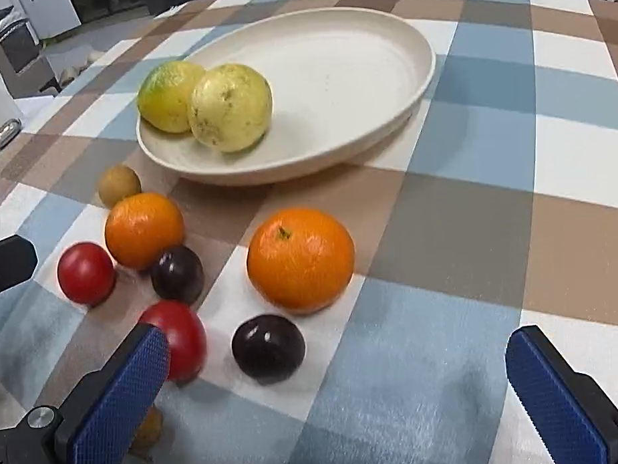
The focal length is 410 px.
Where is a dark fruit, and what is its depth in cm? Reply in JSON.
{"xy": [268, 344], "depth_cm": 14.4}
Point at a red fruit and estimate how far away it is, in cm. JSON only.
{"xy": [183, 329], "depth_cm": 14.9}
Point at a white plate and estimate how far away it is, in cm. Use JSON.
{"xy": [346, 75], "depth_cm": 28.5}
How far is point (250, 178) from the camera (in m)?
0.20
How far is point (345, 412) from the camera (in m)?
0.14
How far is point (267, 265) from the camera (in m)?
0.16
